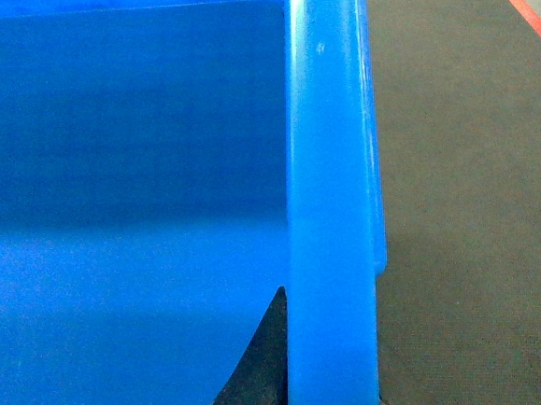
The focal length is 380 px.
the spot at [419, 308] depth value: 35.5 centimeters.
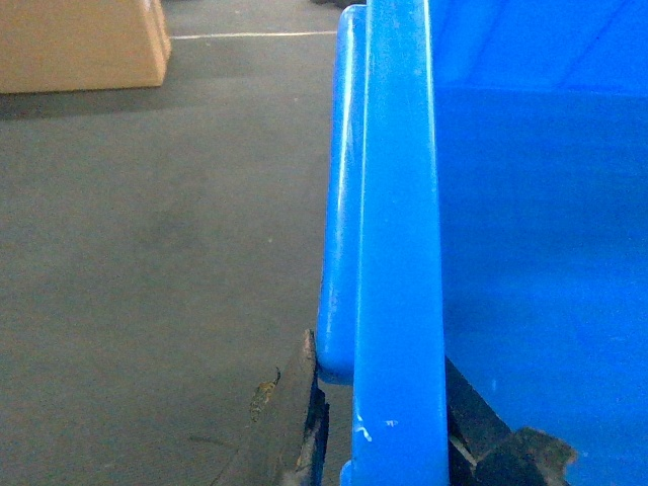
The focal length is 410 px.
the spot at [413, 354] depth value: 6.8 centimeters.
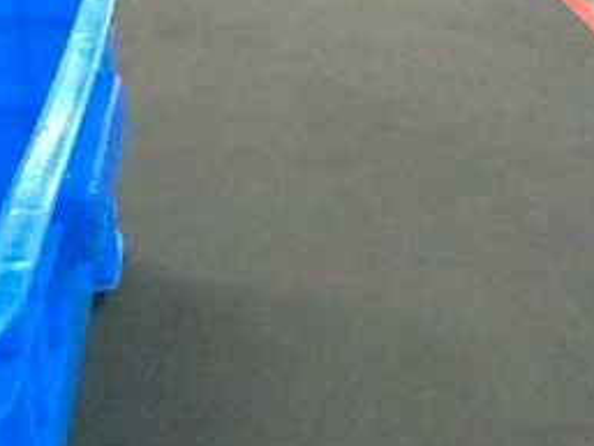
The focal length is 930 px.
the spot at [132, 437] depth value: 40.8 centimeters.
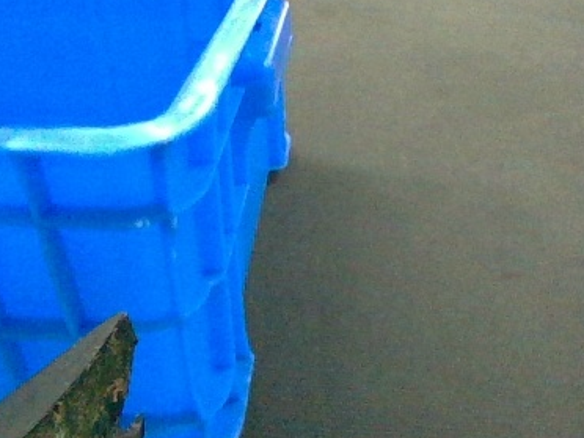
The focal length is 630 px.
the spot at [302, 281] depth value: 38.5 centimeters.
